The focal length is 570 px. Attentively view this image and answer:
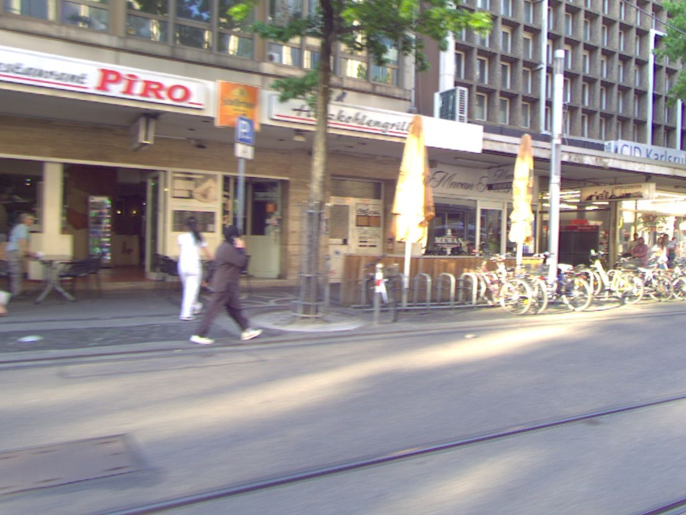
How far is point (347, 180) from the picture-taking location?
15116 millimetres

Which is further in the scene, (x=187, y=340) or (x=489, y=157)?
(x=489, y=157)

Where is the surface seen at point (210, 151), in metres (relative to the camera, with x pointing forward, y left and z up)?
(12.74, 2.93, 2.28)

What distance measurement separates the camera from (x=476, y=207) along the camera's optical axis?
16815 mm

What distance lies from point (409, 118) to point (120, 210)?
1856 centimetres

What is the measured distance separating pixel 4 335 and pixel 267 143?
7367mm

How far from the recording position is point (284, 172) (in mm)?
13598

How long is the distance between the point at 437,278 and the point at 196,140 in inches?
235

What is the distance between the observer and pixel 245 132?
9.84 metres

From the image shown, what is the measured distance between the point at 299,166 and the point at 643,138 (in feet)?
45.6

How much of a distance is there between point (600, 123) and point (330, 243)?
11.4 meters

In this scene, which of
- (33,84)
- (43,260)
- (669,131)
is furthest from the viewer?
(669,131)

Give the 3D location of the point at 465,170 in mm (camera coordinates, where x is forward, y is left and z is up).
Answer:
(16636, -3600, 2425)

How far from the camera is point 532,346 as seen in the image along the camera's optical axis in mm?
7885

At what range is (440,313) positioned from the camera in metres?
10.6

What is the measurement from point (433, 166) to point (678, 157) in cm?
967

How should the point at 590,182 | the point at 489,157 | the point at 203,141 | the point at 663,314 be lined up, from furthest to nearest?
the point at 590,182 > the point at 489,157 > the point at 203,141 > the point at 663,314

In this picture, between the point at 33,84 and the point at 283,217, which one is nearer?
the point at 33,84

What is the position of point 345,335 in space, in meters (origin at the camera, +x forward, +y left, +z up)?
(8.33, -0.04, -1.09)

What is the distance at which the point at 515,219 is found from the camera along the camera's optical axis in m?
12.3

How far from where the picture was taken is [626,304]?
1268 centimetres

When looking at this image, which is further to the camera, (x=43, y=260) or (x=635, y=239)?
(x=635, y=239)

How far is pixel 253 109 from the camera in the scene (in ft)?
34.0
